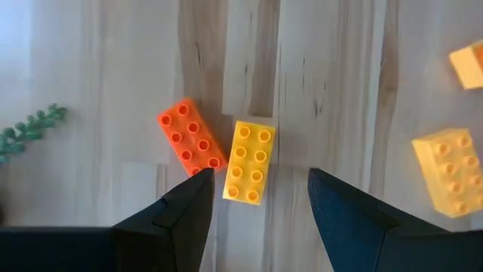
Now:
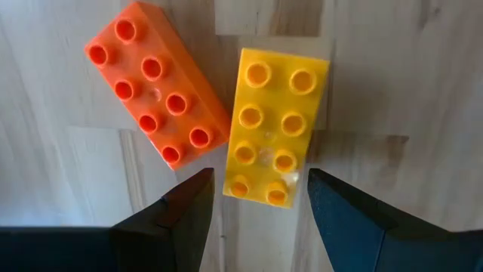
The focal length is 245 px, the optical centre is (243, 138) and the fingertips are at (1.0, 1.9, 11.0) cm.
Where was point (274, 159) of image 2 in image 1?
[251, 174]
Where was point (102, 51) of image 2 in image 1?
[168, 118]
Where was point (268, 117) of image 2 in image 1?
[248, 152]
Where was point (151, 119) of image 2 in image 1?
[188, 153]
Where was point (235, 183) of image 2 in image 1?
[230, 189]
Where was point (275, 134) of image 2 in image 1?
[251, 161]
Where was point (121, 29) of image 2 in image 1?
[180, 109]
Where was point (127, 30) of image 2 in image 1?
[183, 110]
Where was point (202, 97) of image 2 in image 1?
[215, 143]
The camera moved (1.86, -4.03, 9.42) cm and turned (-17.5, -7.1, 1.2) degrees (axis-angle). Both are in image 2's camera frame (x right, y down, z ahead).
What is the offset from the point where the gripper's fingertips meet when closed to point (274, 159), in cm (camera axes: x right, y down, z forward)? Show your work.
In image 1: (251, 174)
Lens distortion: small
Without the rotation = (251, 174) rotated by (17.5, 7.1, -1.2) degrees = (282, 98)
Parallax in y = 98 - 159 = -61 px
Pixels from centre = 98 - 138 = -40 px
Depth = (focal length * move down - pixels from centre * move ahead) / parallax = (245 * (-4.03) - (-40) * 9.42) / (-61) = (-987.35 - (-376.8)) / (-61) = -610.55 / (-61) = 10.0 cm
Right of the camera = (x - centre x) * depth / focal length = (274 - 243) * 10.0 / 245 = 1.3 cm
Down from the camera = (y - centre y) * depth / focal length = (159 - 138) * 10.0 / 245 = 0.9 cm
Offset = (right, down, depth) - fingertips = (1.3, 0.9, 10.0) - (1.0, 1.9, 11.0) = (0.3, -1.0, -1.0) cm
Would closing now pinch that exact spot? maybe
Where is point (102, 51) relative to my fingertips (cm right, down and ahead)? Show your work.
In image 1: (168, 118)
Lens distortion: small
Without the rotation = (168, 118) rotated by (17.5, 7.1, -1.2) degrees = (195, 41)
Parallax in x = 195 - 102 = 93 px
Pixels from centre = 195 - 243 = -48 px
Depth = (focal length * move right - pixels from centre * move ahead) / parallax = (245 * 1.86 - (-48) * 9.42) / 93 = (455.7 - (-452.16)) / 93 = 907.86 / 93 = 9.8 cm
Right of the camera = (x - centre x) * depth / focal length = (102 - 243) * 9.8 / 245 = -5.6 cm
Down from the camera = (y - centre y) * depth / focal length = (51 - 138) * 9.8 / 245 = -3.5 cm
Offset = (right, down, depth) - fingertips = (-5.6, -3.5, 9.8) - (1.0, 1.9, 11.0) = (-6.6, -5.4, -1.2) cm
Would closing now pinch that exact spot? no
